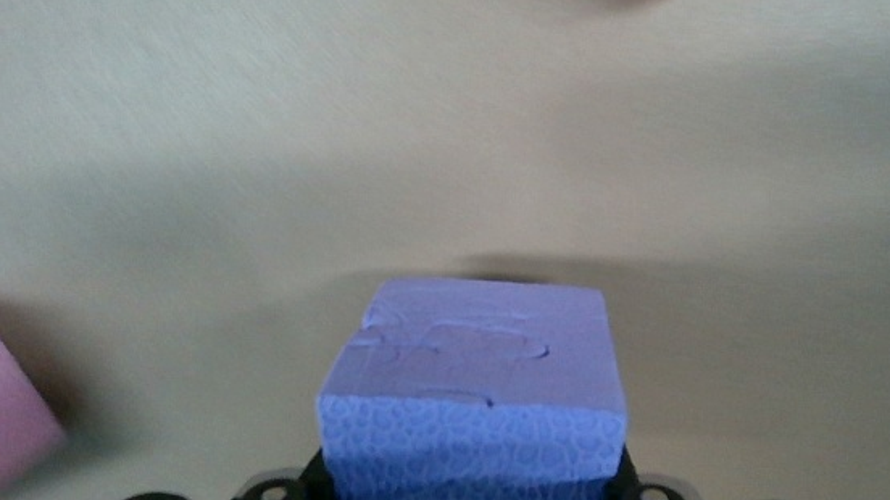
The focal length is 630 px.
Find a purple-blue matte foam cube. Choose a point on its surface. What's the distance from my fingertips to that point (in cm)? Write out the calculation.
Where the fingertips would meet: at (480, 459), depth ~ 16.4 cm
Purple-blue matte foam cube: at (473, 402), depth ~ 11.7 cm
Forward = object depth - fingertip depth = 11.7 - 16.4 = -4.7 cm
Right of the fingertips ~ 0.2 cm
Down from the fingertips ~ -2.9 cm
Total distance = sqrt(forward**2 + right**2 + down**2) = sqrt((-4.7)**2 + 0.2**2 + (-2.9)**2) = 5.5 cm
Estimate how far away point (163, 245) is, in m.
0.209
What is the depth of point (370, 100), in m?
0.195
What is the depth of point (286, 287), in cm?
21.0
